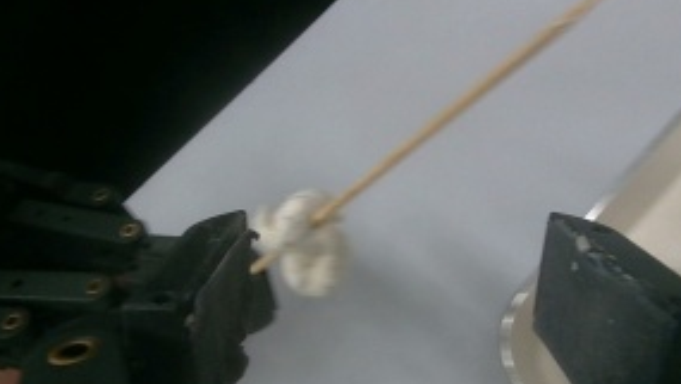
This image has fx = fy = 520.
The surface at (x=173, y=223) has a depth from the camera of 38 centimetres.
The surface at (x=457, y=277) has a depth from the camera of 23 centimetres.
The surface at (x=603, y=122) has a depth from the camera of 24 centimetres.
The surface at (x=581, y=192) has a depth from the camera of 22 centimetres.
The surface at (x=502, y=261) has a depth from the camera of 22 centimetres.
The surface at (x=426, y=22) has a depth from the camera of 36 centimetres.
